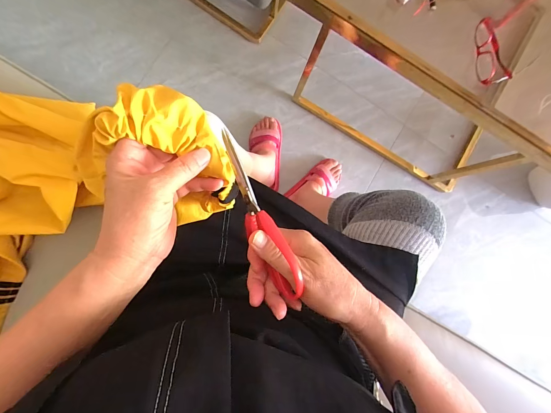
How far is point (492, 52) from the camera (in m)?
0.530
